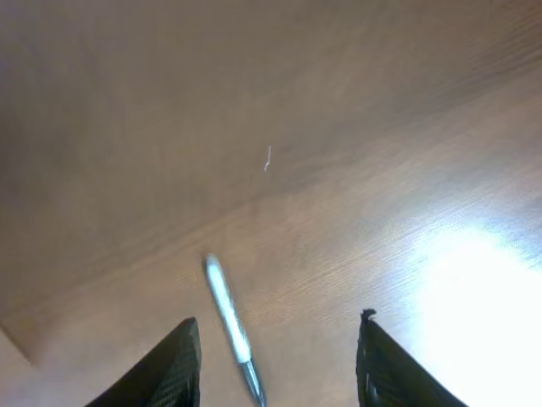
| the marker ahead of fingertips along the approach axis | 19.1 centimeters |
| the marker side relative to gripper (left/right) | left |
